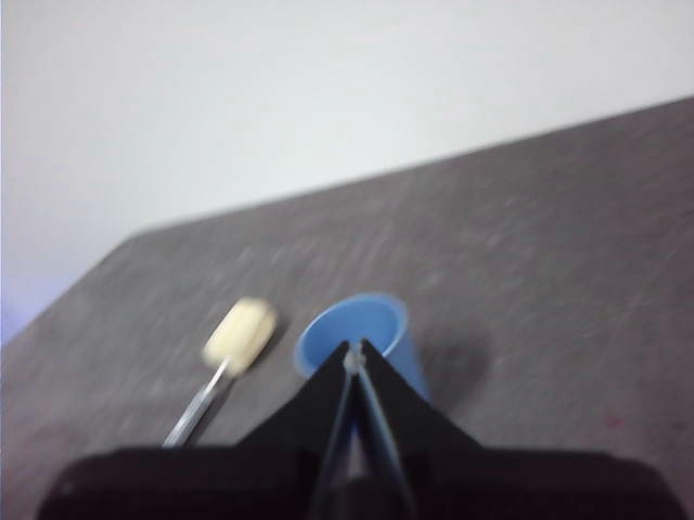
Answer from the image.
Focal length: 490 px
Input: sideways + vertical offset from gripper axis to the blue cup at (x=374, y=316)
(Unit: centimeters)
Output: To line the gripper up with the blue cup at (x=374, y=316) in its own frame, it should move 1.5 centimeters right and 10.5 centimeters down.
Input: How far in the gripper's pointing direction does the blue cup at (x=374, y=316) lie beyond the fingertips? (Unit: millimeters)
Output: In the pointing direction, the distance still to close between the jaws and the blue cup at (x=374, y=316) is 218 millimeters.
